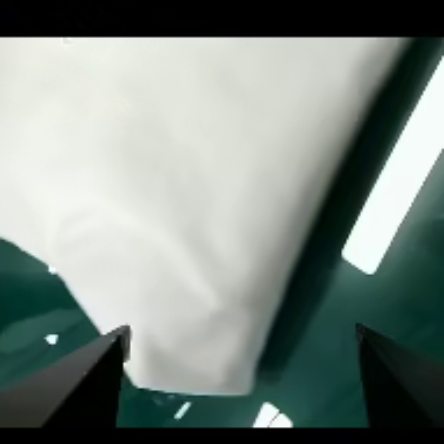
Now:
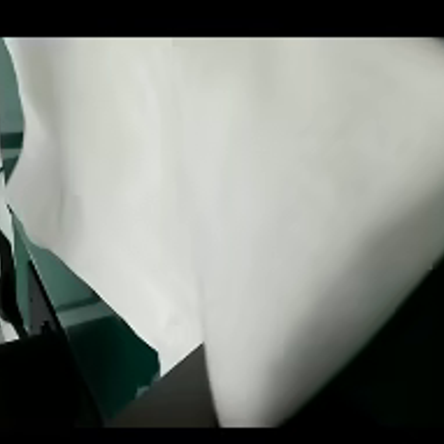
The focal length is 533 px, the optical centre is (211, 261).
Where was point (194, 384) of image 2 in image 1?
on the gripper
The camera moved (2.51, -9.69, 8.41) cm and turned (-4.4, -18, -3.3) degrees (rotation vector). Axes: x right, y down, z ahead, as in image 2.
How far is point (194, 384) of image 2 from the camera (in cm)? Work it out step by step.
In image 1: it moves with the camera, so can't triangulate
Estimated depth ~ 12.1 cm
